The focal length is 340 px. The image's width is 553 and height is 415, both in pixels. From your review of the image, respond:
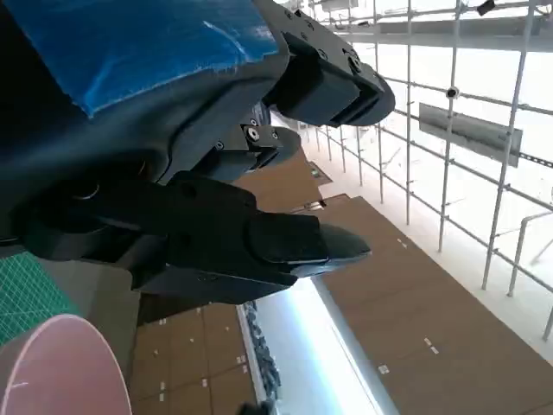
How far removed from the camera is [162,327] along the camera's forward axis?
2621 mm

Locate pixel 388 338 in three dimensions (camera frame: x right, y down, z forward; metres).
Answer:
(0.730, 0.832, 2.179)

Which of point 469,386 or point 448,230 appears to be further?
point 448,230

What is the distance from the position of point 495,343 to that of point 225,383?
165.7cm

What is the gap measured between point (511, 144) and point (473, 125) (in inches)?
13.84

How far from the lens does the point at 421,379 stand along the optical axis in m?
1.902

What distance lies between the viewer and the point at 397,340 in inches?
84.70

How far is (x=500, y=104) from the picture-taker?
97.79 inches

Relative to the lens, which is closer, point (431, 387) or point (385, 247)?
point (431, 387)

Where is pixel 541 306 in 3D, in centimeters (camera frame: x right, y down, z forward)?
(196.3, 71.4, 247.7)

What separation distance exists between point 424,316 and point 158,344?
1895mm

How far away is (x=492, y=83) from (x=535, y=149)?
577 millimetres

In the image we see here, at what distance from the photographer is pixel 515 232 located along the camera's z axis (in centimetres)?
268.9

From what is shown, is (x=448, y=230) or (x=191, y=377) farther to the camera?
(x=448, y=230)

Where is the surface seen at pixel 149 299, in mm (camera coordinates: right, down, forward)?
(-1102, 783, 2943)

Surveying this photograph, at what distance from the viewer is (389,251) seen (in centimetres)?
295.5

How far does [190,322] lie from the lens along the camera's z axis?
261.8 cm

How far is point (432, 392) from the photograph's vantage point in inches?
71.79

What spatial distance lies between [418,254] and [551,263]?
91.6 cm

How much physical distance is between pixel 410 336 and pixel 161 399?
1.619 m

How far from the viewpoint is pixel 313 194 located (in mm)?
3824
